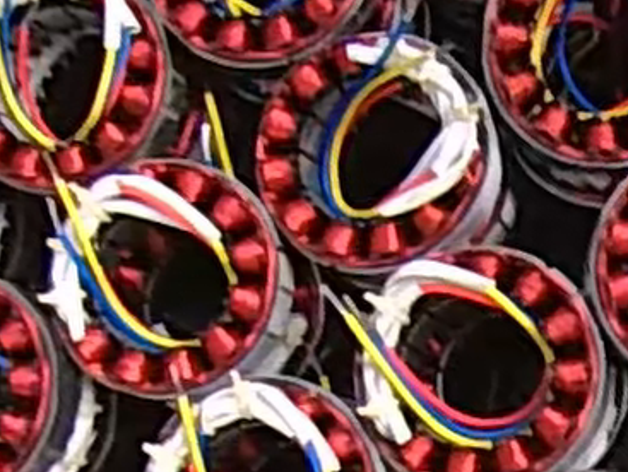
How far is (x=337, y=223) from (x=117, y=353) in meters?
0.09

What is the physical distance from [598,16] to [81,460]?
0.867 ft

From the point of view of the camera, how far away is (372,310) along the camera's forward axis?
438 millimetres

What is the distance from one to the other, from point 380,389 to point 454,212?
68 millimetres

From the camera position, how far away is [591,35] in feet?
1.64

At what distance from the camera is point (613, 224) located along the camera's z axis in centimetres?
43.3

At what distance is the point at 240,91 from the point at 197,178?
0.07 meters

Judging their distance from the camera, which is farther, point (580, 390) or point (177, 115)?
point (177, 115)

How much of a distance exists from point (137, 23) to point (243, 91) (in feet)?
0.21

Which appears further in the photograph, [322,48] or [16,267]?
[16,267]

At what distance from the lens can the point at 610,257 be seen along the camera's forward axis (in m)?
0.43

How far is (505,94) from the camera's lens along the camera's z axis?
0.45 metres

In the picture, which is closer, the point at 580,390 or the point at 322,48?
the point at 580,390

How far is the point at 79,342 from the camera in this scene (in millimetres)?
460

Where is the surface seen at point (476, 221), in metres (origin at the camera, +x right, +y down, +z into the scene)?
(0.061, -0.005, 0.476)

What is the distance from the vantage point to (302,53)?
475 mm

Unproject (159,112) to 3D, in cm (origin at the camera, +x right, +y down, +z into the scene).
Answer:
(-5.8, -4.6, 48.3)

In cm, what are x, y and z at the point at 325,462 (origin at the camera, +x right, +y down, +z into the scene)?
(0.4, 7.7, 42.6)

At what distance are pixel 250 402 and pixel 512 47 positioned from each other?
0.16 m

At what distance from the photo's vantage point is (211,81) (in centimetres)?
51.1

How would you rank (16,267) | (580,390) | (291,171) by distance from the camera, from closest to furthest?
(580,390)
(291,171)
(16,267)

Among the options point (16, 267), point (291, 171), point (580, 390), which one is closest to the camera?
point (580, 390)

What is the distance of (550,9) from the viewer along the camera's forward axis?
454 mm
